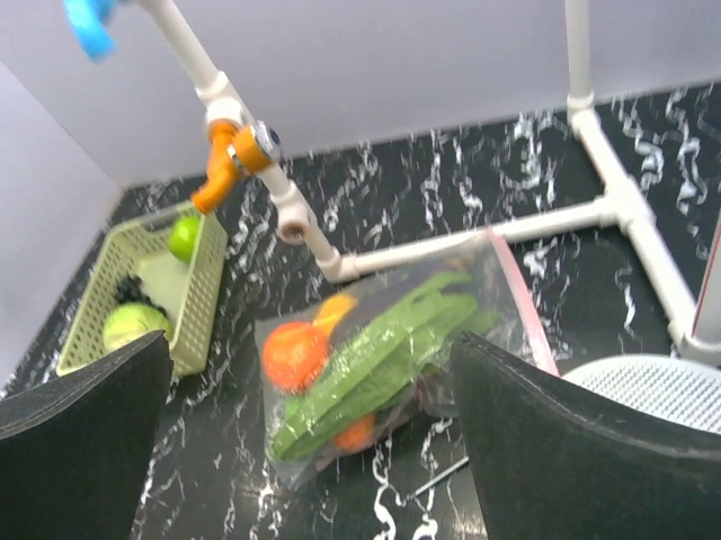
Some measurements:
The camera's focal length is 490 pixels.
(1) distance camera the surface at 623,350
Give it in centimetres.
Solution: 51.0 cm
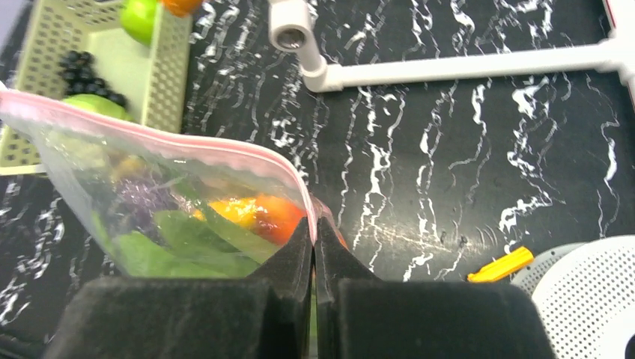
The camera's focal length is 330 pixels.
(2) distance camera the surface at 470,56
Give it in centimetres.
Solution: 41.8 cm
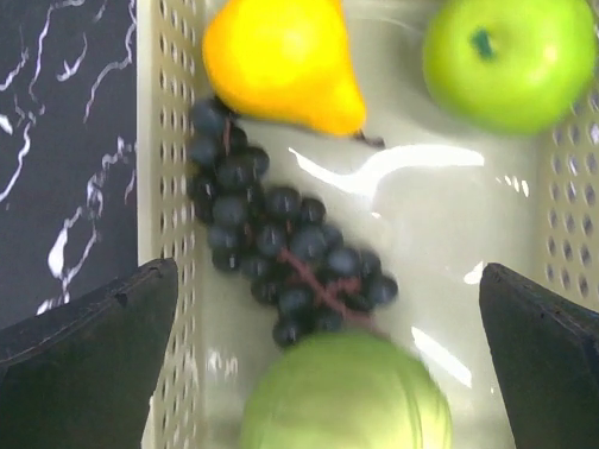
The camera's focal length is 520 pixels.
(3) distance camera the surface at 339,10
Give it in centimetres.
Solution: 22.6 cm
